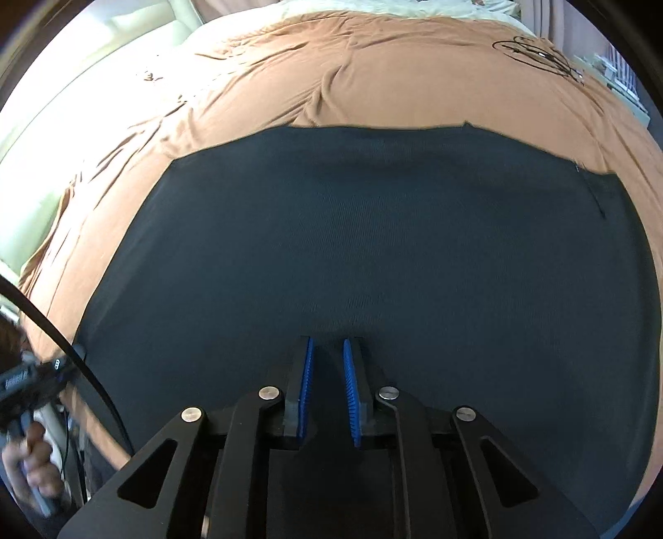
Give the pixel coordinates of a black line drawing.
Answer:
[534, 52]

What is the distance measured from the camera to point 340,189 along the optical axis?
178 mm

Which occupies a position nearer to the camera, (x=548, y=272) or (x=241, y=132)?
(x=548, y=272)

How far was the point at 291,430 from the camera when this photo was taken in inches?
2.63

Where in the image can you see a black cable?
(62, 344)

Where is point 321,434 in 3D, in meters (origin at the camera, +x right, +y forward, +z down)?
(-0.003, 0.113, 0.077)

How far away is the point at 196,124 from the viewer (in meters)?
0.394

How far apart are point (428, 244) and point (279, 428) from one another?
127 mm

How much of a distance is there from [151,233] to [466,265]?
279 mm

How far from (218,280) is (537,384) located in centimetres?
21.2

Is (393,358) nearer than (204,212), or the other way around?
(393,358)

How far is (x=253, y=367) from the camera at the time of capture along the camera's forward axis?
0.456 ft

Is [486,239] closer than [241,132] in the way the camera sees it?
Yes

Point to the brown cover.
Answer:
(373,74)

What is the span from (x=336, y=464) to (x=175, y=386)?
0.380 feet

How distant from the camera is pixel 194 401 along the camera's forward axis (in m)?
0.136

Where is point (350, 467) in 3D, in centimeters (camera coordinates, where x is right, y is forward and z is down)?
(1.1, 10.3, 9.3)

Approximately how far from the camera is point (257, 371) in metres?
0.137

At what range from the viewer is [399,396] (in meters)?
0.081

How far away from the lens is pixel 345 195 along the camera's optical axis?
0.572ft
